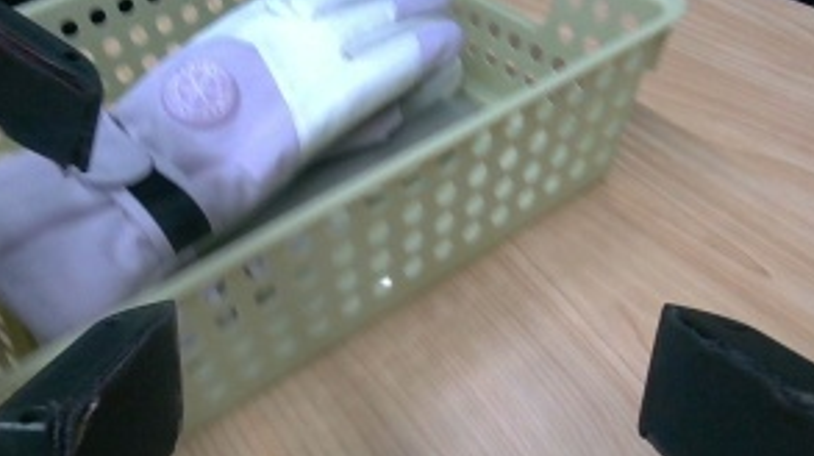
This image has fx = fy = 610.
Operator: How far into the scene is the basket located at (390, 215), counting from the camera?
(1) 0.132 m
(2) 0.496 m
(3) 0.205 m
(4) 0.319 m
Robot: 3
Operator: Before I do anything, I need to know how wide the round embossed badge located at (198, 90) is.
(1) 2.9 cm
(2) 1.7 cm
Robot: 1
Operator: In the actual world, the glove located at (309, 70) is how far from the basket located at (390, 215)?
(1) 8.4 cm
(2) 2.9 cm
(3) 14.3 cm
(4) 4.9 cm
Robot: 1
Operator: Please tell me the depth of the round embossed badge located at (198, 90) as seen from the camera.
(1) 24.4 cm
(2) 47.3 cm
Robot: 1
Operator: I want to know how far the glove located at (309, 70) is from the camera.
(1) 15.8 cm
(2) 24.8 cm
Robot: 2
